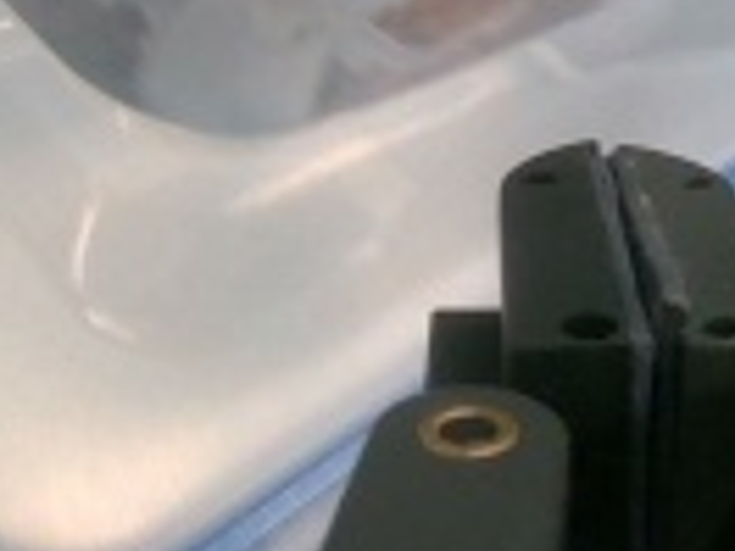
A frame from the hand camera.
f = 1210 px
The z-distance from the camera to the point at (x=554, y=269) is 0.094 meters.
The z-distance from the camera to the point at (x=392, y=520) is 0.069 meters.
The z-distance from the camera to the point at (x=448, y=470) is 0.073 meters.
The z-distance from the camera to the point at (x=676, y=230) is 0.097 meters.
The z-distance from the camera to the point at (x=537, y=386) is 0.084 meters.
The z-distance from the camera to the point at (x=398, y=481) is 0.072 meters.
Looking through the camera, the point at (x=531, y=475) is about 0.072 meters away.
